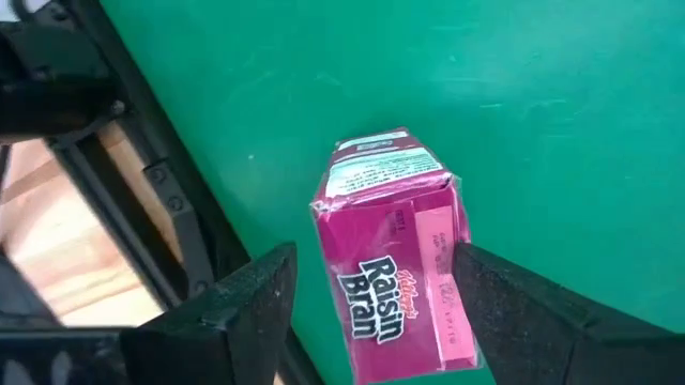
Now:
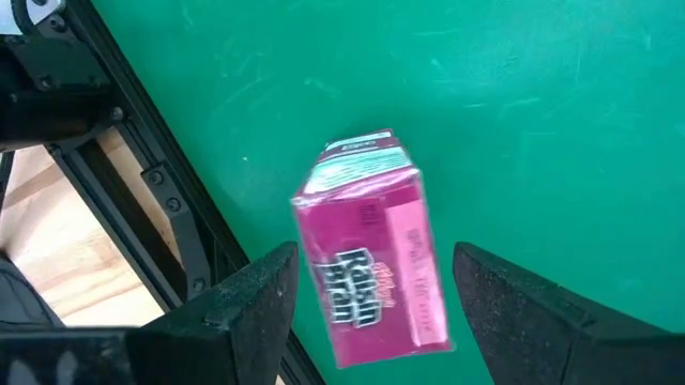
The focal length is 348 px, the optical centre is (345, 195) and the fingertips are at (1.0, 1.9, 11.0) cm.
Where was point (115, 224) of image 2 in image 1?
[113, 221]
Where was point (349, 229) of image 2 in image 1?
[373, 236]
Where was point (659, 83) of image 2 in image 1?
out of view
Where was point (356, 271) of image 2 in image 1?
[380, 281]
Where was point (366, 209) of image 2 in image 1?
[392, 214]
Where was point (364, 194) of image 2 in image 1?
[391, 198]
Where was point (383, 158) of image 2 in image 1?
[409, 160]
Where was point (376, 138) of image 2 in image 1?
[392, 138]
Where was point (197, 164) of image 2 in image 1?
[201, 161]
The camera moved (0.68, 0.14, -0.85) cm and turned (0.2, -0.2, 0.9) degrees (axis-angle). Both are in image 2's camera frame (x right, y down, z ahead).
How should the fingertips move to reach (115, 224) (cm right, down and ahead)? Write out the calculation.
Same point in image 1: (113, 221)
Lens distortion: small
Without the rotation = (113, 221) rotated by (-0.2, 0.2, -0.9) degrees = (115, 226)
Parallax in y = 226 - 224 = 2 px, too small to triangulate
Depth by eye: about 23.9 cm
Right of the camera: about -16.0 cm
Down from the camera: about 2.0 cm
From the fingertips = (right, down, depth) - fingertips = (-16.0, 2.0, 23.9) - (1.0, 1.9, 11.0) = (-17.0, 0.1, 12.9) cm
Is that point where the fingertips would close? no
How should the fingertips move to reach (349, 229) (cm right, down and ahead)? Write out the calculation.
Same point in image 1: (373, 236)
Lens distortion: small
Without the rotation = (373, 236) rotated by (-0.2, 0.2, -0.9) degrees = (375, 237)
Parallax in x = 375 - 349 = 26 px
Pixels from centre = 375 - 345 = 30 px
Depth = (focal length * move right - pixels from centre * move ahead) / parallax = (348 * 0.68 - 30 * (-0.85)) / 26 = (236.64 - (-25.5)) / 26 = 262.14 / 26 = 10.1 cm
Right of the camera = (x - centre x) * depth / focal length = (349 - 345) * 10.1 / 348 = 0.1 cm
Down from the camera = (y - centre y) * depth / focal length = (229 - 195) * 10.1 / 348 = 1.0 cm
From the fingertips = (right, down, depth) - fingertips = (0.1, 1.0, 10.1) - (1.0, 1.9, 11.0) = (-0.9, -0.9, -0.9) cm
Is that point where the fingertips would close? maybe
